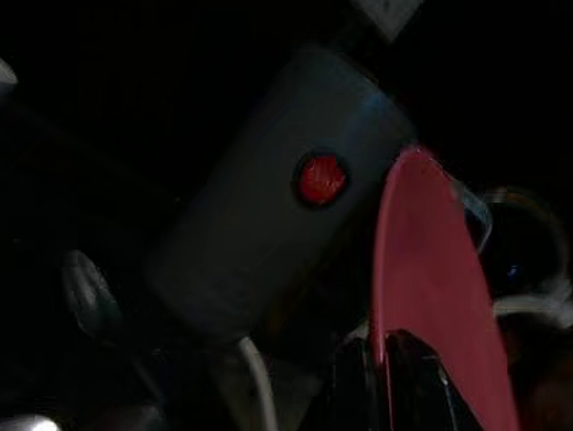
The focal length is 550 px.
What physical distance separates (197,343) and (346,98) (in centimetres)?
22.3

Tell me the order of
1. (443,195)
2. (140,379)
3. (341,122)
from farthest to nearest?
(341,122)
(140,379)
(443,195)

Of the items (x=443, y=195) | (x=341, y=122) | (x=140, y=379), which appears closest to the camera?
(x=443, y=195)

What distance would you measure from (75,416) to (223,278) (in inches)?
7.73

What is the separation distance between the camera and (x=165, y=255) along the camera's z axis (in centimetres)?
45.0

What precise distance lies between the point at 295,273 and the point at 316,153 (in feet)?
0.36

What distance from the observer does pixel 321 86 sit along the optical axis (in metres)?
0.42

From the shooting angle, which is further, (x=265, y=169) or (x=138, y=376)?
(x=265, y=169)

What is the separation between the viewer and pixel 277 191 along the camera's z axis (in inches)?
16.78

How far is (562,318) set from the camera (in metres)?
0.60

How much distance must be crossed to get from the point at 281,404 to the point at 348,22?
14.96 inches

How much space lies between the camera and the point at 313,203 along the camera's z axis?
1.413 feet

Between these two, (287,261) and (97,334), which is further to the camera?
(287,261)

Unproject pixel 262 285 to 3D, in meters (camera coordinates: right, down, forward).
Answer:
(-0.019, 0.059, 0.454)

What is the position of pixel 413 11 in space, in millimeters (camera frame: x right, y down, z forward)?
(130, -207, 550)

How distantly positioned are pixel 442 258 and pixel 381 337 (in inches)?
4.71

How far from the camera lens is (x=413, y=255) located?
198 millimetres

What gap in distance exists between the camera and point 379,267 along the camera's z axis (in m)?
0.12

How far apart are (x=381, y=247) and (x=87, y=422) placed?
0.602 feet

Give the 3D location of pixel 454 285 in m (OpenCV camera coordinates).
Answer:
(0.071, 0.029, 0.221)

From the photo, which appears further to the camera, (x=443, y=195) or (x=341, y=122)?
(x=341, y=122)

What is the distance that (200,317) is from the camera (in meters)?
0.44

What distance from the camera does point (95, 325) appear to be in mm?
332
